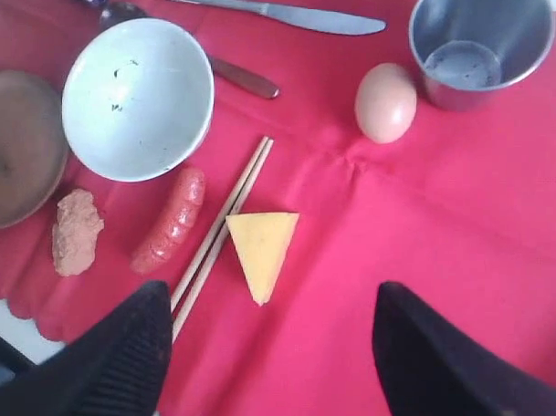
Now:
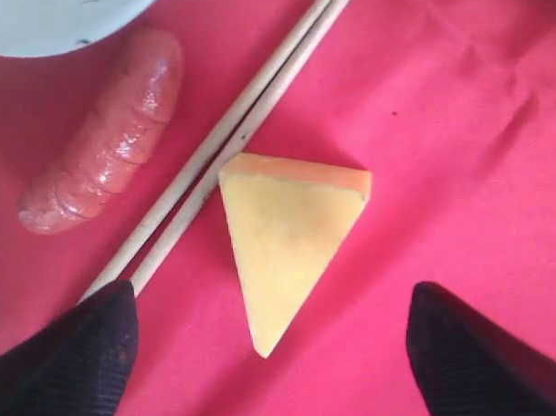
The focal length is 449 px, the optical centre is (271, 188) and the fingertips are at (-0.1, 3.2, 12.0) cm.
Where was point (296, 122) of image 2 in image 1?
[261, 197]
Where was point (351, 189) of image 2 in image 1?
[285, 211]
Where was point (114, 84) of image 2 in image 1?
[175, 190]
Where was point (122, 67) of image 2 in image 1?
[178, 183]
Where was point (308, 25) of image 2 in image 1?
[258, 154]
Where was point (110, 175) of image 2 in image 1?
[176, 234]
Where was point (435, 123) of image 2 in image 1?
[321, 185]
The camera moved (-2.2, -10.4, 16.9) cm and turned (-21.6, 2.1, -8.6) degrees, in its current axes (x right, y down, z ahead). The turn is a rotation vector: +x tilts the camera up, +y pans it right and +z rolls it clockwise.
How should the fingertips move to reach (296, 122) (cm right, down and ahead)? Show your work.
In image 1: (261, 197)
Lens distortion: small
With the camera's turn undone = (261, 197) rotated by (21.6, -2.1, 8.6) degrees = (255, 18)
Disparity in y = 18 - 122 = -104 px
Pixels from centre = 18 - 188 = -170 px
Depth = (focal length × move down - pixels from centre × move ahead) / disparity = (449 × (-10.4) - (-170) × 16.9) / (-104) = (-4669.6 - (-2873)) / (-104) = -1796.6 / (-104) = 17.3 cm
Right of the camera = (x - centre x) × depth / focal length = (296 - 271) × 17.3 / 449 = 1.0 cm
Down from the camera = (y - centre y) × depth / focal length = (122 - 188) × 17.3 / 449 = -2.5 cm
Offset = (right, down, depth) - fingertips = (1.0, -2.5, 17.3) - (-0.1, 3.2, 12.0) = (1.1, -5.7, 5.3) cm
Would closing now pinch that exact spot? no
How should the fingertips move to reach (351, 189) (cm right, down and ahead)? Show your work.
In image 1: (285, 211)
Lens distortion: small
With the camera's turn undone = (285, 211) rotated by (21.6, -2.1, 8.6) degrees = (278, 38)
Disparity in y = 38 - 189 = -151 px
Pixels from centre = 38 - 188 = -150 px
Depth = (focal length × move down - pixels from centre × move ahead) / disparity = (449 × (-10.4) - (-150) × 16.9) / (-151) = (-4669.6 - (-2535)) / (-151) = -2134.6 / (-151) = 14.1 cm
Right of the camera = (x - centre x) × depth / focal length = (351 - 271) × 14.1 / 449 = 2.5 cm
Down from the camera = (y - centre y) × depth / focal length = (189 - 188) × 14.1 / 449 = 0.0 cm
Offset = (right, down, depth) - fingertips = (2.5, 0.0, 14.1) - (-0.1, 3.2, 12.0) = (2.6, -3.2, 2.1) cm
Would closing now pinch that exact spot? no
